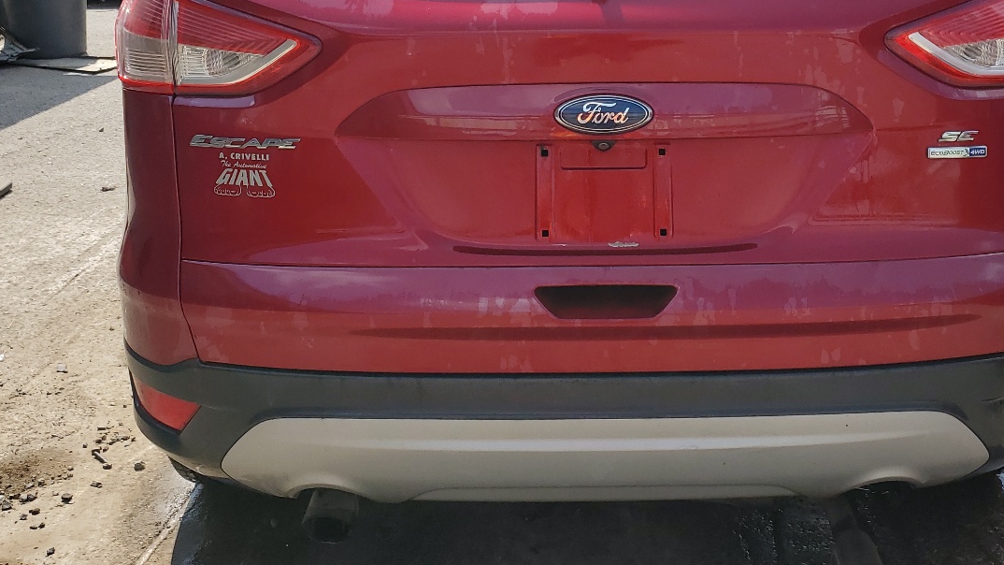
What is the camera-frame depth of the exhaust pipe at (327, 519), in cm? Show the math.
Edges: (338, 490), (321, 542)
True size across the line of sight ≈ 9.3 cm
Size in pixels = sqrt((338 - 321)^2 + (542 - 490)^2) = 55 px
Focal length ≈ 1120 px
Depth = focal length * true size / size in pixels = 1120 * 9.3 / 55 = 189.4 cm
